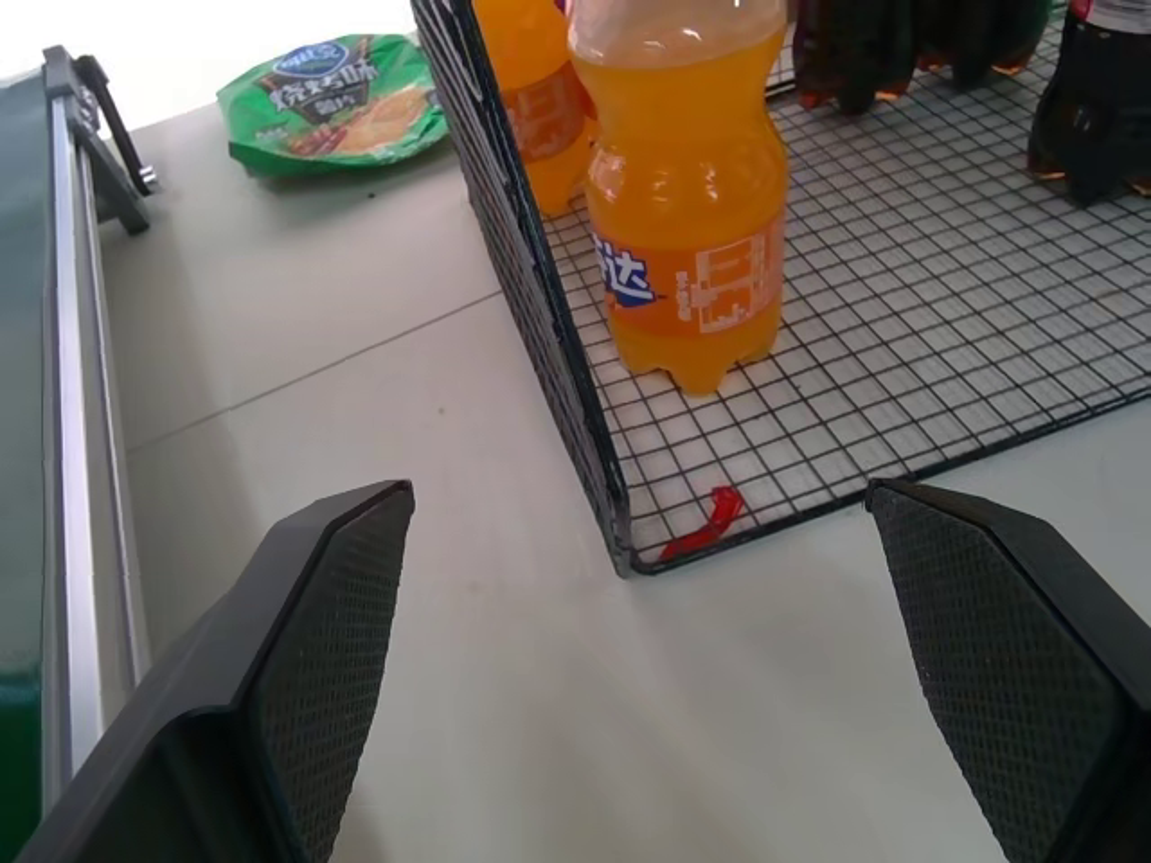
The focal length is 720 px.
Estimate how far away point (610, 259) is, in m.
0.224
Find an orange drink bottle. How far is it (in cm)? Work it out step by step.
Pixel: (693, 200)
Opposite edges: (587, 198), (786, 196)
Size in pixels = sqrt((786 - 587)^2 + (198 - 196)^2) = 199 px
Real size: about 5.9 cm
Depth = focal length * real size / size in pixels = 720 * 5.9 / 199 = 21.3 cm
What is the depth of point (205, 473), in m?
0.278
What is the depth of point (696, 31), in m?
0.175
